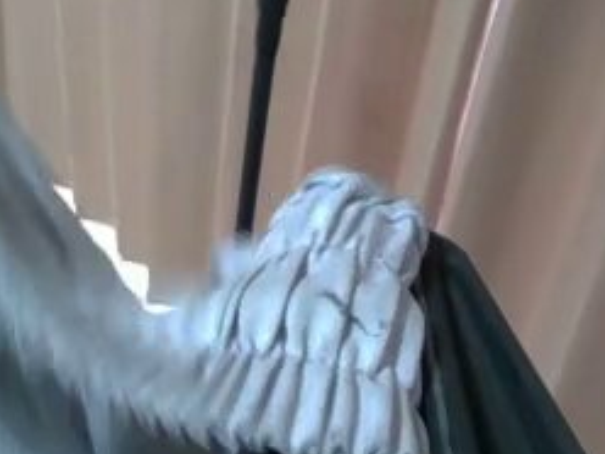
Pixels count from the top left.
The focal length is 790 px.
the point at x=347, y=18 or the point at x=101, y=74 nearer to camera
point at x=347, y=18
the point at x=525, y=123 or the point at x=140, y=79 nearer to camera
point at x=525, y=123
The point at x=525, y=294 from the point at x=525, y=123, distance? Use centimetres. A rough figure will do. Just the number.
20
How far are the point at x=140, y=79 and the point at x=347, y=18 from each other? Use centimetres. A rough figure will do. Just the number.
41
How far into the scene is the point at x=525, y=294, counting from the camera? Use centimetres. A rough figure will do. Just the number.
86
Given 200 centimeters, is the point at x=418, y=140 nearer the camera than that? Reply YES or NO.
YES
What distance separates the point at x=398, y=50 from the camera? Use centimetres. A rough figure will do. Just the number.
83
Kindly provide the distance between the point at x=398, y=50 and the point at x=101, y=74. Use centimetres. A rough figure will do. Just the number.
56
